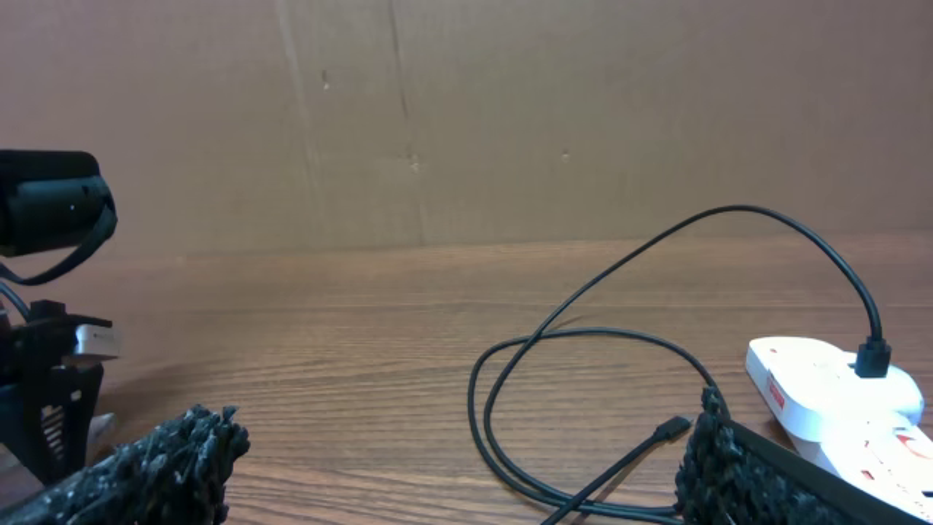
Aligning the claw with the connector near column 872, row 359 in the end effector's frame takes 22.8 cm to the right and 8.8 cm down.
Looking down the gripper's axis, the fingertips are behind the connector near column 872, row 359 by 14.5 cm.
